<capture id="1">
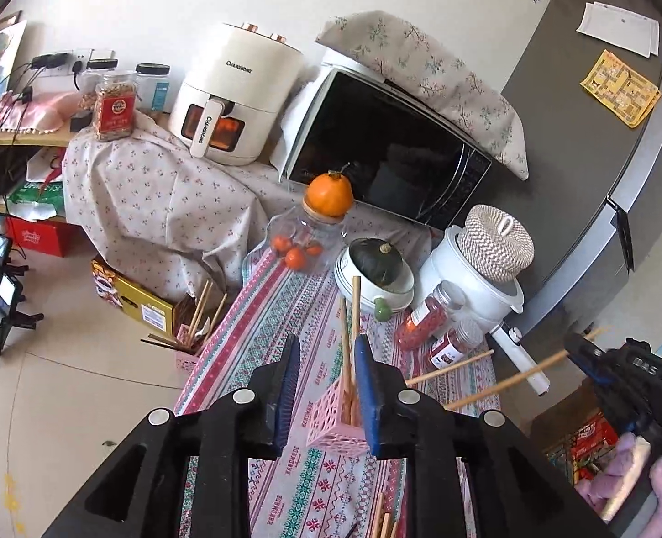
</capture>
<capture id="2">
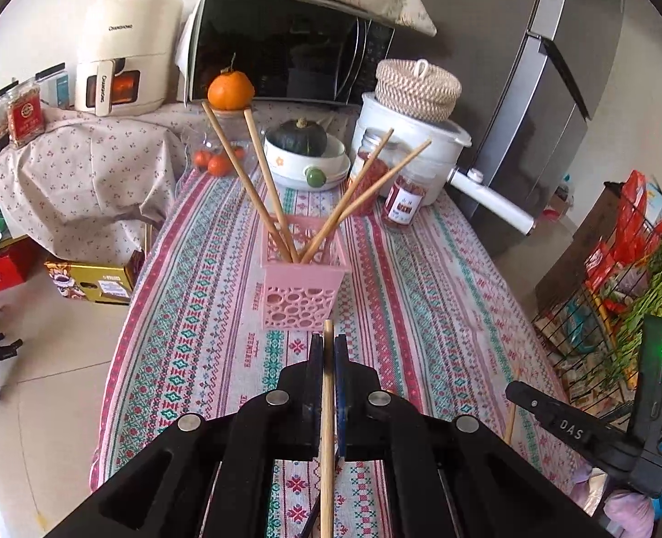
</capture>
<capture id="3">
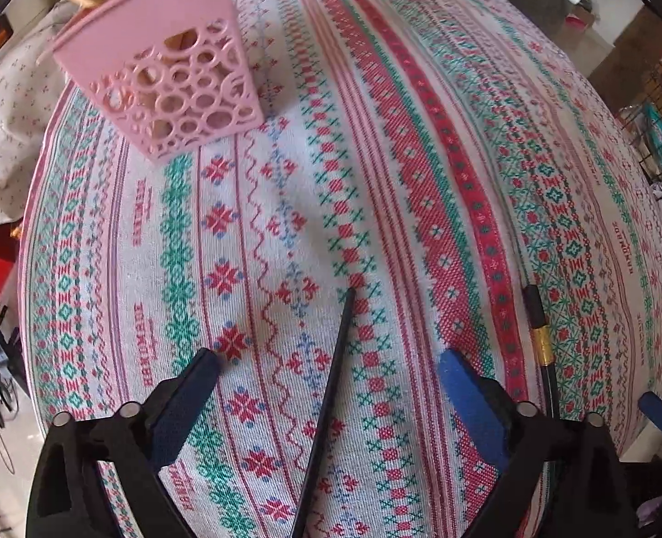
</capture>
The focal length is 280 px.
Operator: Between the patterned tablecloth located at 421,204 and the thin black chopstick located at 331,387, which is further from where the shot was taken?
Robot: the patterned tablecloth
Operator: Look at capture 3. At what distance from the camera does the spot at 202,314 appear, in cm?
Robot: 11.8 centimetres
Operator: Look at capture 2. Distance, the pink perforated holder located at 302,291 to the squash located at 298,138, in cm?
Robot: 32.8 centimetres
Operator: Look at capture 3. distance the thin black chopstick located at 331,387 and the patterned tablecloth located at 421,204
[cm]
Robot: 9.5 centimetres
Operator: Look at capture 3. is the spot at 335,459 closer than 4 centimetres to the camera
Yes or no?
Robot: no
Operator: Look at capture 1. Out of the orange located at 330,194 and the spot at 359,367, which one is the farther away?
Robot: the orange located at 330,194
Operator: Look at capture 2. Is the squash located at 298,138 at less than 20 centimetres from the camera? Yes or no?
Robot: no
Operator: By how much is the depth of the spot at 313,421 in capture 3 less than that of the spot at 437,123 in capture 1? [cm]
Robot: 41.3 centimetres
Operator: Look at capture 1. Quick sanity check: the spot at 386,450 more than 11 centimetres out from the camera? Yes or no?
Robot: no
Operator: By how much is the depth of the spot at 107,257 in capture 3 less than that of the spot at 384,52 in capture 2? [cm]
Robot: 43.1 centimetres
